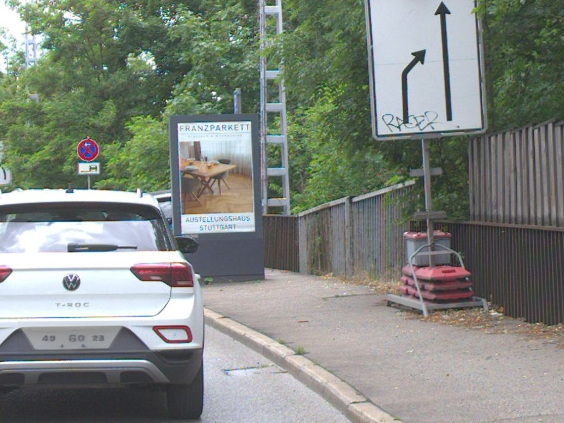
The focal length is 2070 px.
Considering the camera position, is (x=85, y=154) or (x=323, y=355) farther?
(x=85, y=154)

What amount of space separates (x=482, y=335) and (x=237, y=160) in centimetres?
1334

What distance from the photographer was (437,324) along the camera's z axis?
2097 centimetres

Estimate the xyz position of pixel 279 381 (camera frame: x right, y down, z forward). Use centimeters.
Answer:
(-2, 137, 1691)

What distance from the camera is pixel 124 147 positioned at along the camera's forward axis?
191 ft

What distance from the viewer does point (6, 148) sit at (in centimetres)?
7119

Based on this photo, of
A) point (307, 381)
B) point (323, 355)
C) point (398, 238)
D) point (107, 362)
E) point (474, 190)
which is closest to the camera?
point (107, 362)

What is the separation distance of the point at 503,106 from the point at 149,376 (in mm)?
10548

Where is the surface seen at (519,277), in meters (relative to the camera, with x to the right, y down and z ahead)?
(2.44, 0.67, 21.46)

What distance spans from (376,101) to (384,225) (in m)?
4.81

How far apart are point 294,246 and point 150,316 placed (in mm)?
23234

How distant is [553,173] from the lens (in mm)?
20157

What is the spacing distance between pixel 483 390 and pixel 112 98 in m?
49.0

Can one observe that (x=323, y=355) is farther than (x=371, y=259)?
No

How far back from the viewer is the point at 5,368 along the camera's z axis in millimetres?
12705

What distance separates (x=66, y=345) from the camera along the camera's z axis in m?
12.7

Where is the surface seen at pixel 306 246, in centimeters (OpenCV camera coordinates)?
(42, 59, 3510)

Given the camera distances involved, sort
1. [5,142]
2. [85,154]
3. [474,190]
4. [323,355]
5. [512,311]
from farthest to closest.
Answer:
[5,142]
[85,154]
[474,190]
[512,311]
[323,355]

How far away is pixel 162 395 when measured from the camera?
13646 millimetres

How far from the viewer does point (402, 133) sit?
22471 millimetres

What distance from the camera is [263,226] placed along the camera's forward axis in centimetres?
3214

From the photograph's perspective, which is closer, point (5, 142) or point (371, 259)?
point (371, 259)

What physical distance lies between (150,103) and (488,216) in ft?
152
